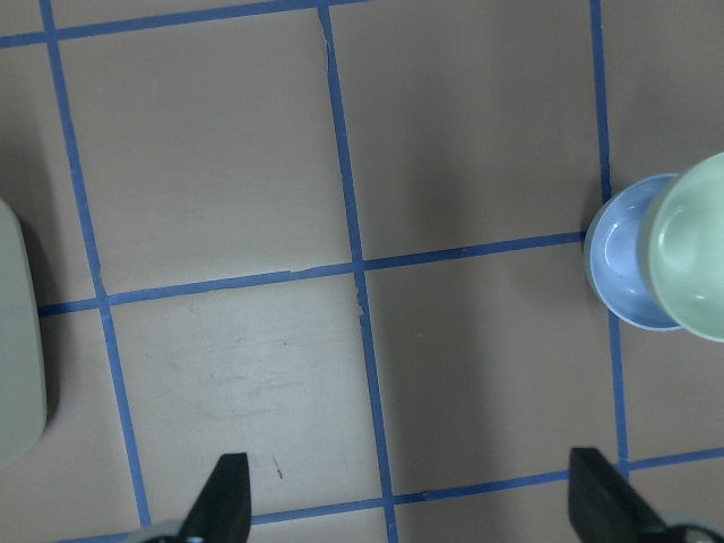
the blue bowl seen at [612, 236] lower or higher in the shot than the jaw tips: Higher
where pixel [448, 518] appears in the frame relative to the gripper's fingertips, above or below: Below
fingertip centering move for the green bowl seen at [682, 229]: Right by 11 inches / up by 2 inches
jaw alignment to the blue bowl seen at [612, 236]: Right by 8 inches / up by 2 inches
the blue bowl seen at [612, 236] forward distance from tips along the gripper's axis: 13 inches
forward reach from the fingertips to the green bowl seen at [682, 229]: 12 inches
